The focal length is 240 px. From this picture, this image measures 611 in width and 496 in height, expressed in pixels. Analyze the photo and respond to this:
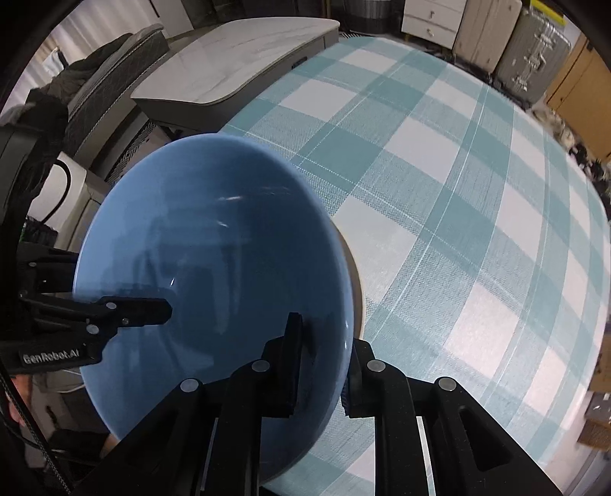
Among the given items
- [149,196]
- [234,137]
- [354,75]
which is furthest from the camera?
[354,75]

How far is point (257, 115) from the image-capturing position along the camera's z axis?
0.240 metres

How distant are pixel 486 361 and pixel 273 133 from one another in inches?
12.89

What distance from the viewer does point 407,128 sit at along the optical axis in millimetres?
224

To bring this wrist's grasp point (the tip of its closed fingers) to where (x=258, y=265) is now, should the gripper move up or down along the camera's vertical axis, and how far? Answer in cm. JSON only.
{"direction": "up", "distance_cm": 3.6}

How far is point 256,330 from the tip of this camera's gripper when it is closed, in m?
0.047

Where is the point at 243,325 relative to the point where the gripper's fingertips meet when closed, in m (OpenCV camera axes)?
(-0.052, 0.006, 0.025)

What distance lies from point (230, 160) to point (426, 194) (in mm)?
181

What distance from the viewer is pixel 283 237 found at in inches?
5.16

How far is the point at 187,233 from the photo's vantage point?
0.148 m

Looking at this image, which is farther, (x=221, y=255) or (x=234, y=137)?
(x=221, y=255)

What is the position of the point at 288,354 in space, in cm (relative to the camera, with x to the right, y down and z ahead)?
(-1.1, 3.5, 8.6)

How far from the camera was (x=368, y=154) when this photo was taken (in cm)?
21.8

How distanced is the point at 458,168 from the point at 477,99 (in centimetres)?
18.9

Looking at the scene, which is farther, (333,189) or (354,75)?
(354,75)

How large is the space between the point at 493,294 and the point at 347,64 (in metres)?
0.366

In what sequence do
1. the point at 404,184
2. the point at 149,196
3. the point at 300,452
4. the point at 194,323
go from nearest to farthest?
the point at 300,452 < the point at 149,196 < the point at 194,323 < the point at 404,184

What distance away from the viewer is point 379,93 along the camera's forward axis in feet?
0.787

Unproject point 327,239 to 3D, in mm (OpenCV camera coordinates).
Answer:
(4, -9, 83)

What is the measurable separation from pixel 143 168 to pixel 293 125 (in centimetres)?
18.1

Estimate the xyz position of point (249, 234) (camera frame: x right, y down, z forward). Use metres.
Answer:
(-0.044, -0.020, 0.148)

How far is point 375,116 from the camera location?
0.753ft

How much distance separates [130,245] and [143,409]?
117 millimetres

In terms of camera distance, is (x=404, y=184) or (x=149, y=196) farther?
(x=404, y=184)

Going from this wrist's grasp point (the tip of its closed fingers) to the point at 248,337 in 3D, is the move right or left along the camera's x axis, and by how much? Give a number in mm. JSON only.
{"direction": "left", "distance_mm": 48}

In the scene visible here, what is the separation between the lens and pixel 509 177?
0.205 meters

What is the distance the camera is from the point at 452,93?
0.239 m
